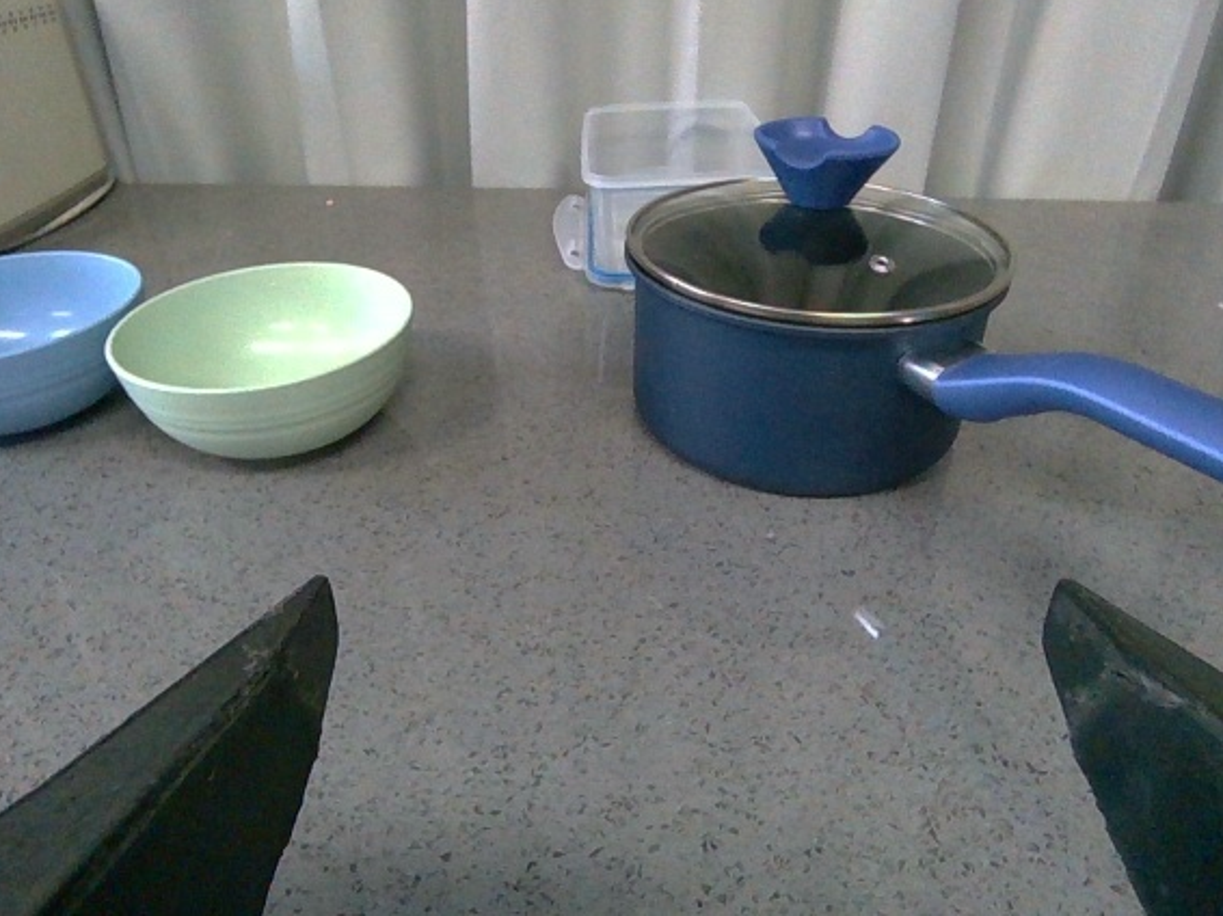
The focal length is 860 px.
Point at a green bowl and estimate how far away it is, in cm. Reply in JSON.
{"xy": [269, 359], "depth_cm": 45.4}
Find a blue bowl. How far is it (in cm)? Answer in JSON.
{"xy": [9, 331], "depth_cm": 46.6}
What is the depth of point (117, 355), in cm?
37.9
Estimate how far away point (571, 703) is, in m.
0.280
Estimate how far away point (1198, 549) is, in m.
0.344
